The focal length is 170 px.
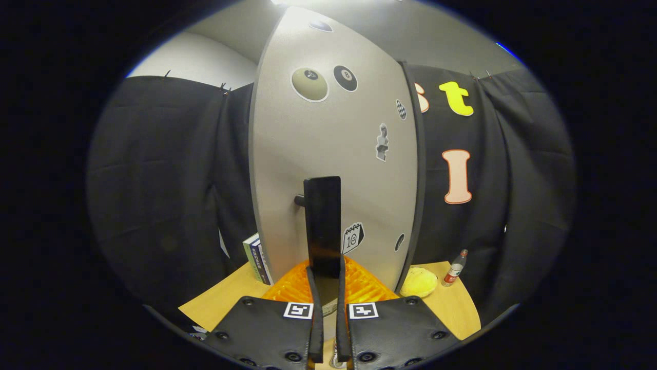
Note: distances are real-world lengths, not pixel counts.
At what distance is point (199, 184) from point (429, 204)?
1.244 meters

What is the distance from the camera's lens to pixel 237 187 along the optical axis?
86.3 centimetres

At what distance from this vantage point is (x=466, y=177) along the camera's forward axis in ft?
2.067

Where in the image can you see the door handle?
(322, 226)

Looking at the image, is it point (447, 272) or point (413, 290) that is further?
point (447, 272)

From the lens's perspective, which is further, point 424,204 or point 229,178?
point 229,178

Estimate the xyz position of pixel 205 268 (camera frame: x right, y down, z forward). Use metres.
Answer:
(-0.787, 0.544, 0.706)

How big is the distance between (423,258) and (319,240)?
87.7 centimetres

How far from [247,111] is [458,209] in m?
1.292

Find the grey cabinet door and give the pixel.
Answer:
(333, 153)

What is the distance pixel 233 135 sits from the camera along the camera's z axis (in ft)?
2.704

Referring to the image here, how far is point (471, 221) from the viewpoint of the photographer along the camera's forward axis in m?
0.642

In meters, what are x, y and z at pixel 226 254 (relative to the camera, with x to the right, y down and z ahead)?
(-0.714, 0.481, 0.885)

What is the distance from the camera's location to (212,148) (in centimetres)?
82.1

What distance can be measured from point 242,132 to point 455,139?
113.0 centimetres

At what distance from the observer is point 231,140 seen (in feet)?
2.727

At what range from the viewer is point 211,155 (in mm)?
821

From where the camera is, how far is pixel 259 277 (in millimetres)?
611
